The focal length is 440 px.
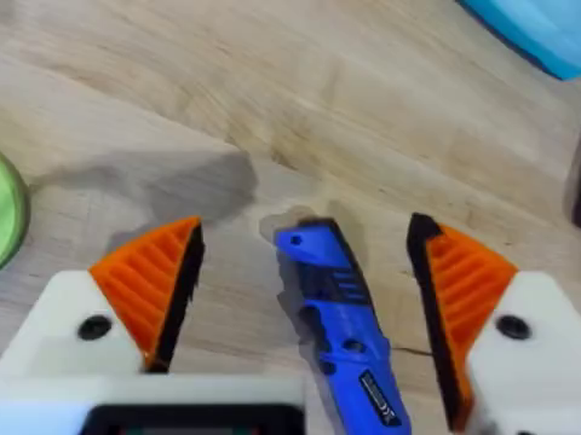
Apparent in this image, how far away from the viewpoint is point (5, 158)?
9.81 inches

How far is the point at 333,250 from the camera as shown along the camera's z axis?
10.44 inches

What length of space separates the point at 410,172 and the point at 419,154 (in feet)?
0.056

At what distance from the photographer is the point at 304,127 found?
319 mm

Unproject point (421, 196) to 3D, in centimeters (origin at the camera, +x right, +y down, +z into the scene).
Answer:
(10.8, -1.7, 36.1)

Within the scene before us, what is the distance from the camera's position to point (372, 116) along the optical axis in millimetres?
340

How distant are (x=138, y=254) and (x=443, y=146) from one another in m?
0.290

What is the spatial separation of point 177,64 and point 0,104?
102 millimetres

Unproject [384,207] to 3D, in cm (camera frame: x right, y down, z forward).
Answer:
(7.4, -0.8, 34.8)

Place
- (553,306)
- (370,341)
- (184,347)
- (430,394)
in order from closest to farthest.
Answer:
(553,306), (370,341), (184,347), (430,394)

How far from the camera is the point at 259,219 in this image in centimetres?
30.9

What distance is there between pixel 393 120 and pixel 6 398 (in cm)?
31.2

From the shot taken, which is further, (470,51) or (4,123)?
(470,51)

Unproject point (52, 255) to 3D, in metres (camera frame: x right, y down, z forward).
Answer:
(-0.139, 0.022, 0.261)

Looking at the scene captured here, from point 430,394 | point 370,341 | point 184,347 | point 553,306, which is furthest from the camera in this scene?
point 430,394

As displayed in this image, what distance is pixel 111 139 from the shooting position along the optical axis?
270 millimetres

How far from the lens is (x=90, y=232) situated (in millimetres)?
268

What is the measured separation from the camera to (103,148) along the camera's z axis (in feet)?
0.881

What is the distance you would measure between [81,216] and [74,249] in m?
0.020

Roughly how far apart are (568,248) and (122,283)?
0.438 meters

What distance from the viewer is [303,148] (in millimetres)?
319

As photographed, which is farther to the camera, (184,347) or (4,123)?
(184,347)
